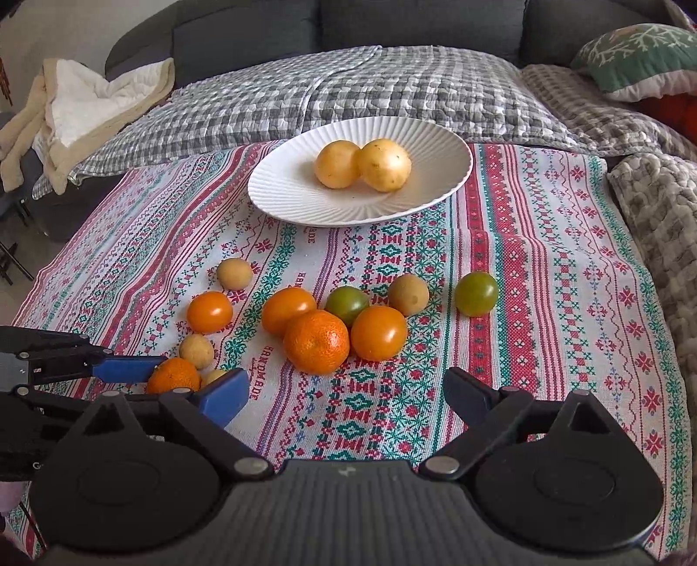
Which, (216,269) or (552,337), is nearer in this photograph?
(552,337)

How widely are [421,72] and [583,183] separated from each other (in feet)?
1.032

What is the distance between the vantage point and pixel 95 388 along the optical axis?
20.9cm

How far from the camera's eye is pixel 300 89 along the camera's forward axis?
41.1 centimetres

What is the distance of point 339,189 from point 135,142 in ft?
1.794

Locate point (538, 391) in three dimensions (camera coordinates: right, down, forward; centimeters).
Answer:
(11.1, 5.5, 15.7)

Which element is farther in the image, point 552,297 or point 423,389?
point 552,297

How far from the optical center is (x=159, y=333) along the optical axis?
23.3 centimetres

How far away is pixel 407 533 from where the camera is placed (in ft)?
0.128

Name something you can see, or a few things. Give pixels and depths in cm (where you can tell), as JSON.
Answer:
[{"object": "beige blanket", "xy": [78, 113]}, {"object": "cloth", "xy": [544, 261], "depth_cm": 20.9}, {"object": "checked quilt", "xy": [370, 82], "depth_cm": 40.0}]

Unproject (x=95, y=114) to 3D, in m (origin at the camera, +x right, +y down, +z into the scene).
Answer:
(-0.913, -0.660, 0.774)

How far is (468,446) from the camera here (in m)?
0.062

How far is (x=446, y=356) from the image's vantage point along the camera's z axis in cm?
18.7

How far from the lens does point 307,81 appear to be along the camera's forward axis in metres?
0.427

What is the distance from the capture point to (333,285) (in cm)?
24.3

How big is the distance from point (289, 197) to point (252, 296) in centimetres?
10.1

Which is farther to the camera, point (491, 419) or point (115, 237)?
point (115, 237)

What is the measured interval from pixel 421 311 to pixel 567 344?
0.103 m
